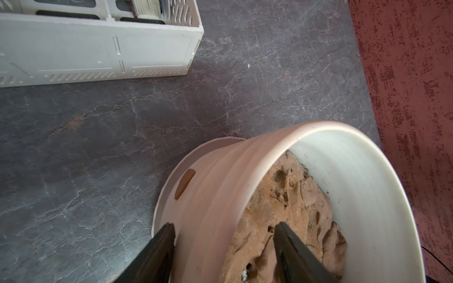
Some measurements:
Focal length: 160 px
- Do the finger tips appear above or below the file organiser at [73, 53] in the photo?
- The finger tips appear below the file organiser at [73, 53] in the photo.
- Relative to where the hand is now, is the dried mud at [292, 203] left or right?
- right
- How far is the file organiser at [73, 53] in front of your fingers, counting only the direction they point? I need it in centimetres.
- 10.0 centimetres ahead.
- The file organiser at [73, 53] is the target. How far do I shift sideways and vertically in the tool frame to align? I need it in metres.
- It's 0.138 metres left and 0.089 metres up in the gripper's frame.
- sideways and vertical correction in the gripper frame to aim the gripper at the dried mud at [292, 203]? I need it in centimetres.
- To line the gripper up with the dried mud at [292, 203] in its own frame, it should move 6.8 centimetres right and 3.5 centimetres down.
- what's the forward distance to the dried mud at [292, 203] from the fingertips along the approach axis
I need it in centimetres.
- 5.2 centimetres along the approach axis.
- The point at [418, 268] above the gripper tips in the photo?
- No.
